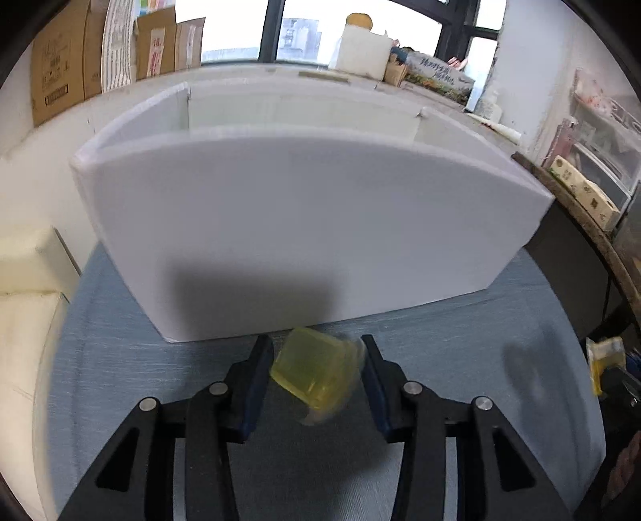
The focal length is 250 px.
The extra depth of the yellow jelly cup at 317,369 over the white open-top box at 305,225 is 20 mm.
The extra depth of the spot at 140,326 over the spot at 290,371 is 23 mm.
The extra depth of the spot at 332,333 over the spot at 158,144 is 103 mm.
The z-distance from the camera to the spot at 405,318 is 173 mm.
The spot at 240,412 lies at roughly 69 mm from the camera.
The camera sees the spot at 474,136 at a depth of 184 mm.
